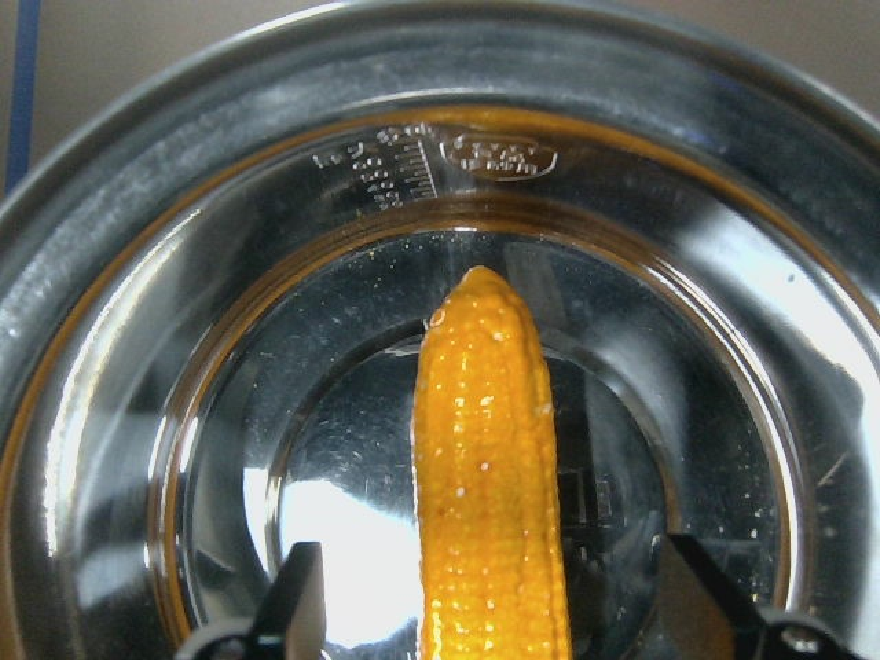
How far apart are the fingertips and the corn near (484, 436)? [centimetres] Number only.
3.2

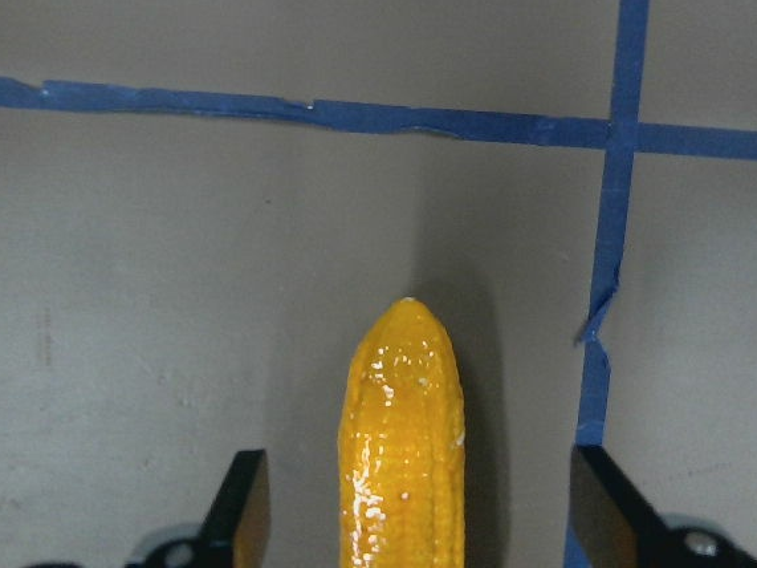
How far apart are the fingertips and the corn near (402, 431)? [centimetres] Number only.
2.5

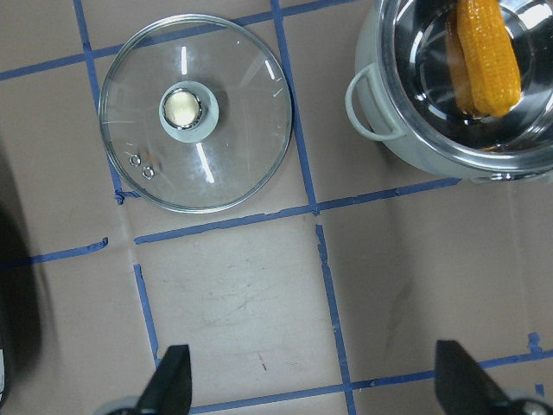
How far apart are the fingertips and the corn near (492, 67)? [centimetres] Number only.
35.9

